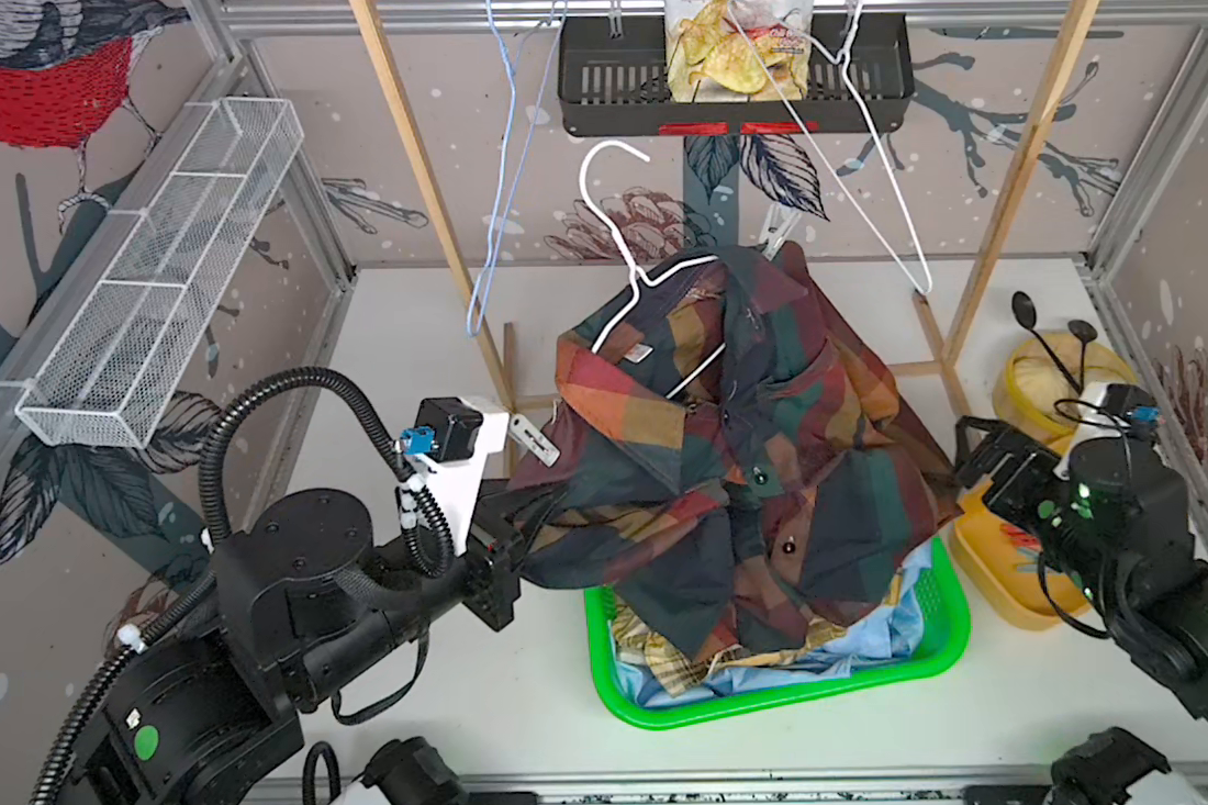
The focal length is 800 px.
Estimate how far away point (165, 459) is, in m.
0.875
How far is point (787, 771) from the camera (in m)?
0.807
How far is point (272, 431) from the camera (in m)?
1.101
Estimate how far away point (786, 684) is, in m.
0.763
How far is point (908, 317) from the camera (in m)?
1.163
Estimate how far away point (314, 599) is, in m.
0.395
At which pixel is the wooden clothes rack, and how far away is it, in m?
(484, 330), 0.943 m
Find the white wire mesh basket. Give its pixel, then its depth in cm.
(133, 309), 76.3 cm
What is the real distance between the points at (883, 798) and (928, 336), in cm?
59.0
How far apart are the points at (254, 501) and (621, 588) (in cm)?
58.9
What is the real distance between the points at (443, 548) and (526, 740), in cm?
48.9
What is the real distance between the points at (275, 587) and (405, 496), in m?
0.089
